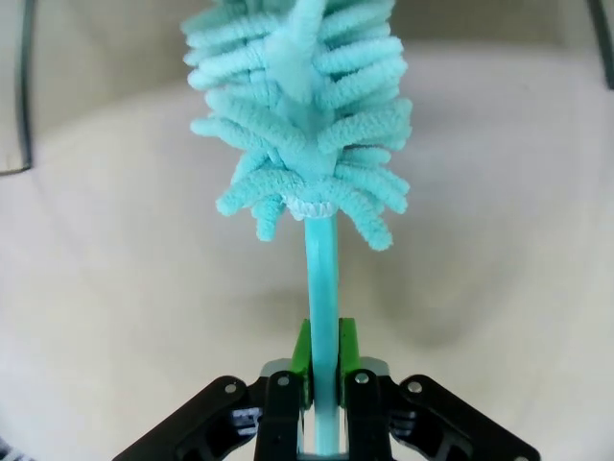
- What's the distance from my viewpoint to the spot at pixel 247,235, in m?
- about 0.186 metres
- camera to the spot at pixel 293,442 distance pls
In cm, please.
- about 7.9 centimetres
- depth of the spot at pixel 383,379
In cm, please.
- about 10.3 centimetres
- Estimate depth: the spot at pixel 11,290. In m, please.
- about 0.235 metres
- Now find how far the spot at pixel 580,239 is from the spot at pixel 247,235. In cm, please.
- about 19.5 centimetres
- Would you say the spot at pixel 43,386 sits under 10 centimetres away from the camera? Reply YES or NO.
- NO
